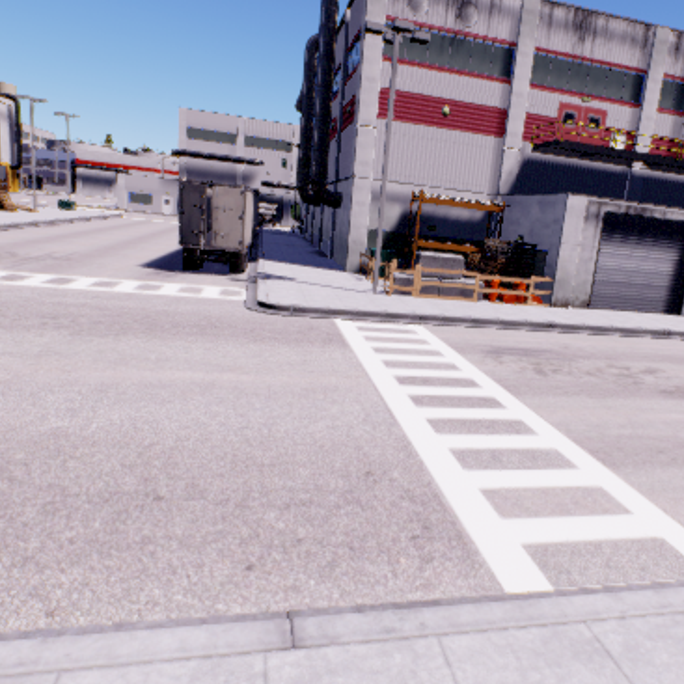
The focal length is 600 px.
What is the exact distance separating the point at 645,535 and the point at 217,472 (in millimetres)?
5398

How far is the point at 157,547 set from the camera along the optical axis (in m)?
6.17

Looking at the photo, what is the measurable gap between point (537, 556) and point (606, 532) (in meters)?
1.20

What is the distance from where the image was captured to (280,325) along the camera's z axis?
58.4 ft

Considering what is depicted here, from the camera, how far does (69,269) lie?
25635mm

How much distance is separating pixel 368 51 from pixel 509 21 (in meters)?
7.74

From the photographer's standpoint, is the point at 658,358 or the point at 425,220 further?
the point at 425,220

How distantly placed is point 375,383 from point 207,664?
8514 millimetres

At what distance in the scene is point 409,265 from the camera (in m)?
32.6

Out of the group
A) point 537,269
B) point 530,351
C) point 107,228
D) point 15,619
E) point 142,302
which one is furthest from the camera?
point 107,228

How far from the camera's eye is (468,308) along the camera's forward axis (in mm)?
22788

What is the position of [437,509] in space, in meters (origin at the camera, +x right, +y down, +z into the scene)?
(1.18, 2.05, 7.14)

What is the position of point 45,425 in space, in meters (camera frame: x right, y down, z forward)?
(-4.12, 1.21, 9.17)

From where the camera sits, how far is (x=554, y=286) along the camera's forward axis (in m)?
25.2

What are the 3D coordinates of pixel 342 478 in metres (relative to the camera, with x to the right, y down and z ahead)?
(0.04, 1.80, 7.90)

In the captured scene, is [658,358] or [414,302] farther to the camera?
[414,302]

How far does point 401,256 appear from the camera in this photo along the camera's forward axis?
107ft

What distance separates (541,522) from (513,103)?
96.1 ft

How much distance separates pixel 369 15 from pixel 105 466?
2807 centimetres

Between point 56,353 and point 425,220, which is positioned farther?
point 425,220

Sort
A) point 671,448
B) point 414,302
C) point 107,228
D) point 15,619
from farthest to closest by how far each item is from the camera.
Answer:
point 107,228, point 414,302, point 671,448, point 15,619

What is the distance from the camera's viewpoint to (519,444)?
9446 millimetres

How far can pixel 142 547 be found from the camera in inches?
243
